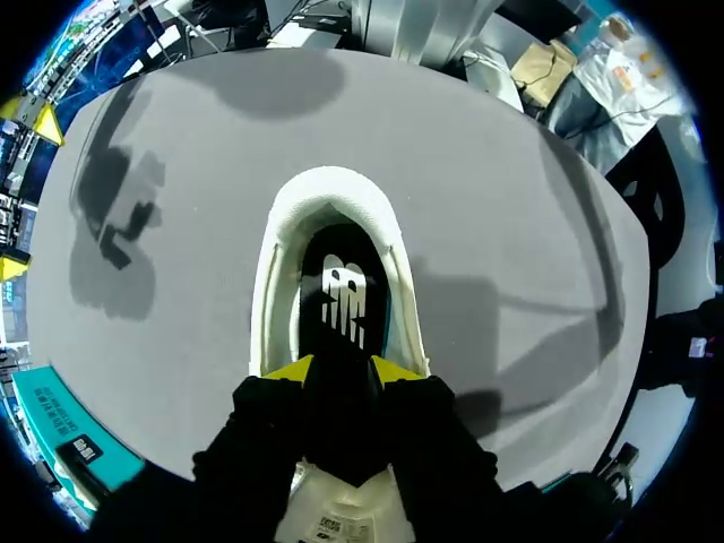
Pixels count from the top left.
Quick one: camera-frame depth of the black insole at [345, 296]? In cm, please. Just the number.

13.9

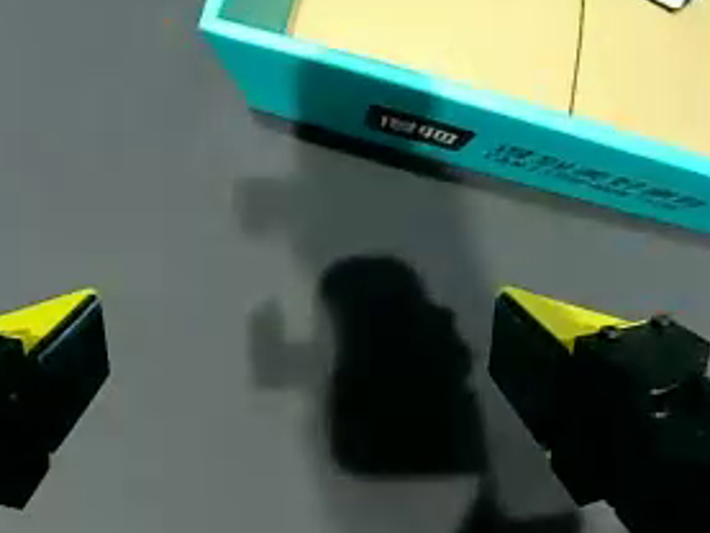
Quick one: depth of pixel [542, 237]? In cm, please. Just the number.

35.7

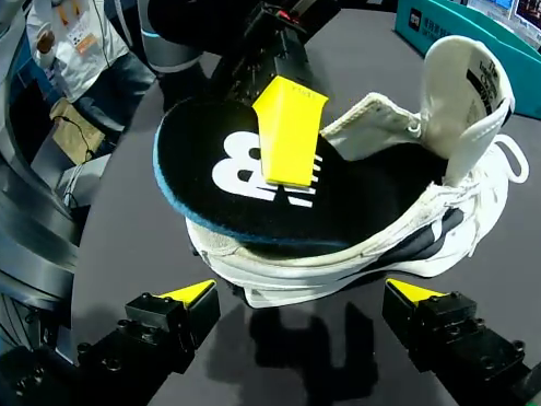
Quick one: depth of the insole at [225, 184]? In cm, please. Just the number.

7.6

